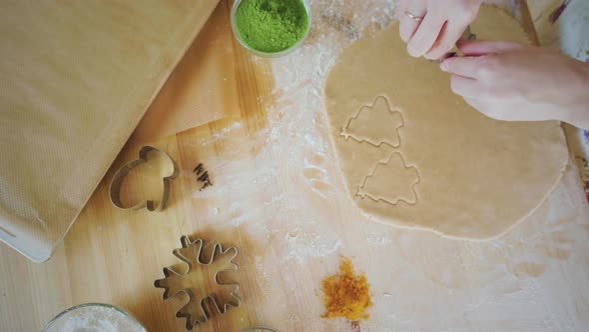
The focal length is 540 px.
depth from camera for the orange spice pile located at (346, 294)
678 millimetres

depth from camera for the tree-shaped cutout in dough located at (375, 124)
677 millimetres

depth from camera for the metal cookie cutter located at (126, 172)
689 millimetres

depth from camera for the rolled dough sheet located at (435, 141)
672 millimetres

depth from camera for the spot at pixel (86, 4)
637 millimetres

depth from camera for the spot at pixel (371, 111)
679 millimetres

